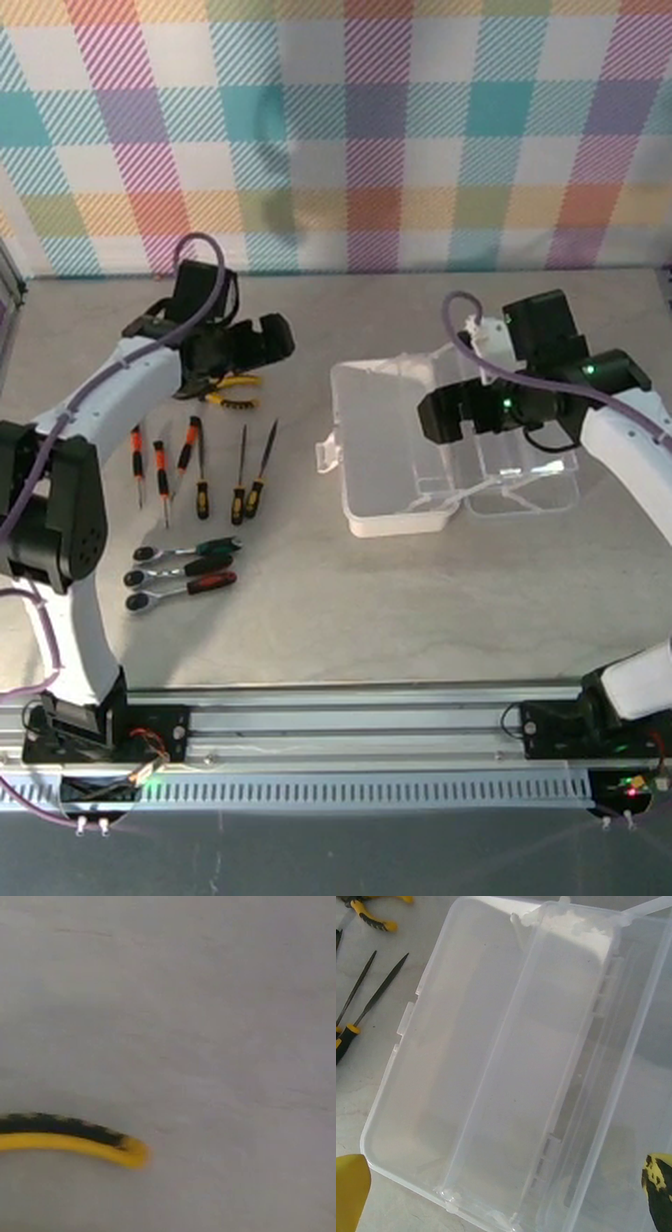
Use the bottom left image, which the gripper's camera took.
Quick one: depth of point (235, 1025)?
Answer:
Roughly 238 millimetres
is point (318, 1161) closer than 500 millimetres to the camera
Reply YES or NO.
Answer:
YES
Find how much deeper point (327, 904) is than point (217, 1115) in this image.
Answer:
Roughly 36 millimetres
